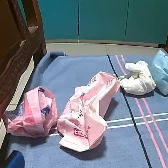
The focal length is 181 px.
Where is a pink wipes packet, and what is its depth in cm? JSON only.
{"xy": [88, 113], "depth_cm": 23.0}
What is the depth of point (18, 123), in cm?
21.9
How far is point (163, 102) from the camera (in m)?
0.324
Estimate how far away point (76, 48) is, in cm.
151.4
